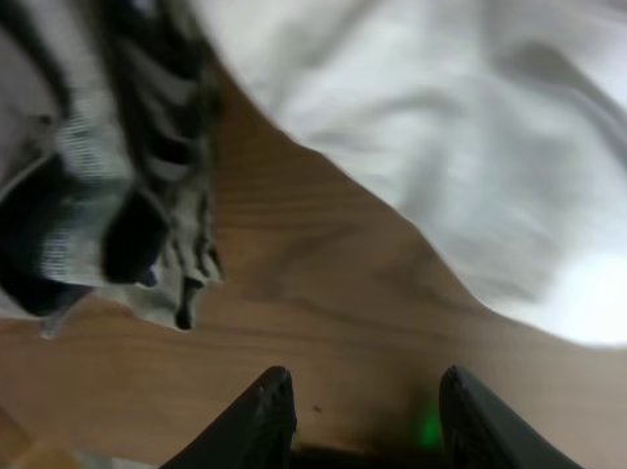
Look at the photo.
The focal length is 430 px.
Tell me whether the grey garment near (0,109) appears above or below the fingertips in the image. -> Above.
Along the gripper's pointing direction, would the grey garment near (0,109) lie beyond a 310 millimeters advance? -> No.
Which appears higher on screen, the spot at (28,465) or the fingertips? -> The fingertips.
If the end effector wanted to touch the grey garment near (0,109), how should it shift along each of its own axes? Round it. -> Left: 16 centimeters; up: 4 centimeters; forward: 12 centimeters.
